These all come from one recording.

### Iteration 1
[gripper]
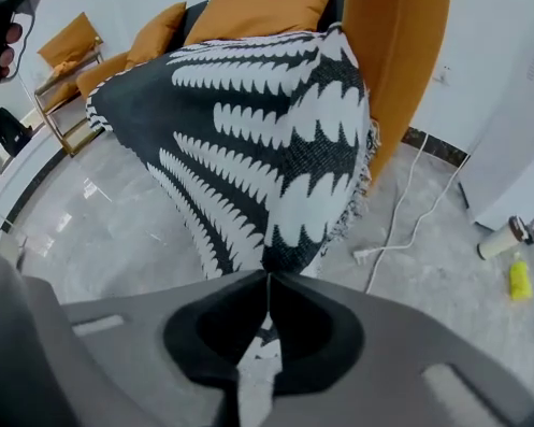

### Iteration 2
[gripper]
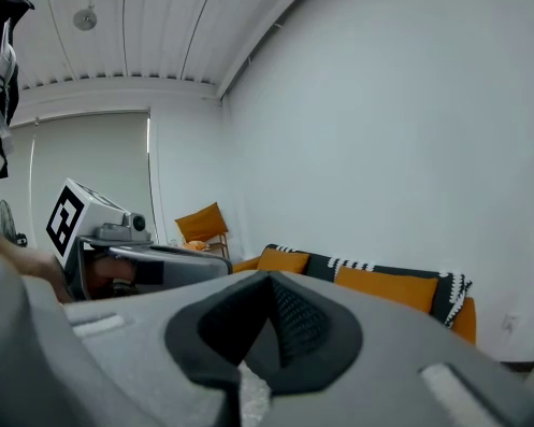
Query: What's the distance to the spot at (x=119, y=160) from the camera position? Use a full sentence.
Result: The distance between the lens and the spot at (x=119, y=160) is 141.1 cm.
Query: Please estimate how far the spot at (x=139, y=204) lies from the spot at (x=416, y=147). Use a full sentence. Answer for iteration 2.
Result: Taking depth into account, the spot at (x=139, y=204) and the spot at (x=416, y=147) are 233.2 cm apart.
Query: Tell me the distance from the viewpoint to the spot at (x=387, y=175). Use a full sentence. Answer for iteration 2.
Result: Measured from the camera, the spot at (x=387, y=175) is 65.9 cm away.
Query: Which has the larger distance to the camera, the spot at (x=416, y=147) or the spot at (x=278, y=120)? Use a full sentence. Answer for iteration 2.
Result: Given the spot at (x=416, y=147) and the spot at (x=278, y=120), the farther one from the lens is the spot at (x=278, y=120).
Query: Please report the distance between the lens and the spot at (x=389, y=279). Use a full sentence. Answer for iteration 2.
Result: The depth at the spot at (x=389, y=279) is 65.5 cm.
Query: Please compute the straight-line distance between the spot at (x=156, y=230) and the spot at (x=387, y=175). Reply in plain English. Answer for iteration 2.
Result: Straight-line distance, the spot at (x=156, y=230) to the spot at (x=387, y=175): 203.4 cm.
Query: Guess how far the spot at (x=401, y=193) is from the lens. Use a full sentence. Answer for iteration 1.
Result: The spot at (x=401, y=193) has a depth from the camera of 52.2 cm.
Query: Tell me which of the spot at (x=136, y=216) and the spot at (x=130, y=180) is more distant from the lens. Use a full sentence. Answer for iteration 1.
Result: When the spot at (x=136, y=216) and the spot at (x=130, y=180) are compared by camera distance, the farther is the spot at (x=130, y=180).
